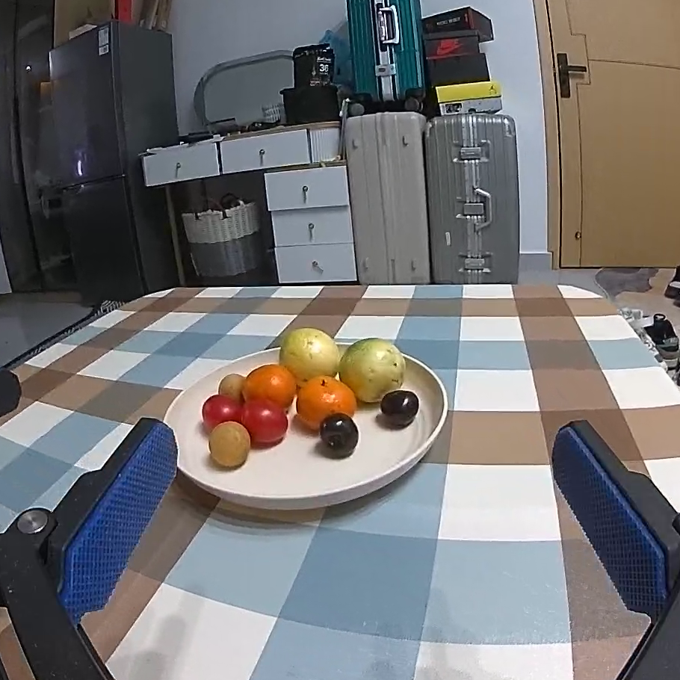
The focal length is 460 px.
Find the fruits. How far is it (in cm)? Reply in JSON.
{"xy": [314, 390], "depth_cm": 31.1}
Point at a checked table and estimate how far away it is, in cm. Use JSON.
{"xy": [493, 521], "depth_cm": 22.2}
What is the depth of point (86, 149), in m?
1.972
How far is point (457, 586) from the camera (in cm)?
18.3
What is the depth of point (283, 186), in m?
1.856
